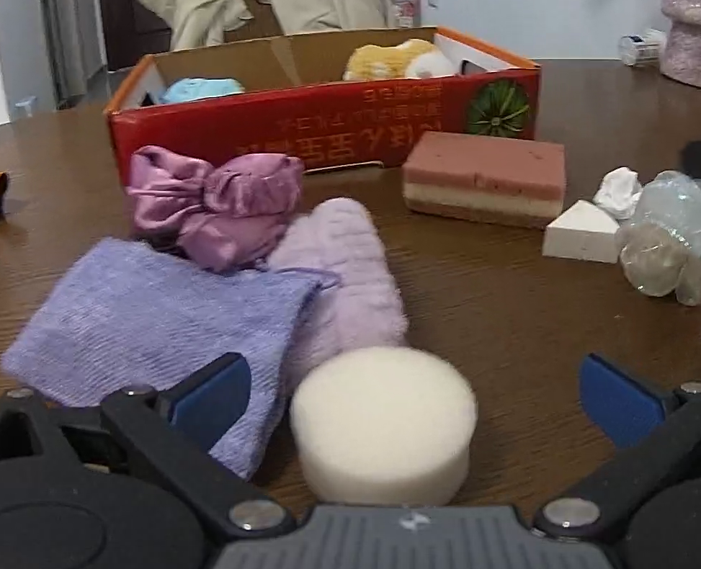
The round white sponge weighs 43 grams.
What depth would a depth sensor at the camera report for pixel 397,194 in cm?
About 35.4 cm
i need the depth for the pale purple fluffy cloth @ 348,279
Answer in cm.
About 22.1 cm
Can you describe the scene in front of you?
I see a dark brown wooden table with a round white sponge close to my gripper and some purple fabric items just behind it. Farther back are a pink and cream layered block, a white wedge and a translucent shiny item. A red cardboard box with a few soft-looking things inside stands toward the back.
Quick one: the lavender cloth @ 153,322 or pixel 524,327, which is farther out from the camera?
Pixel 524,327
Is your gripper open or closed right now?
It's open.
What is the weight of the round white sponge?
43 grams
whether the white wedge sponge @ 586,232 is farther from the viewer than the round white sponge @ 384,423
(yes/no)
Yes
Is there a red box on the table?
Yes, there is a red box toward the back of the table.
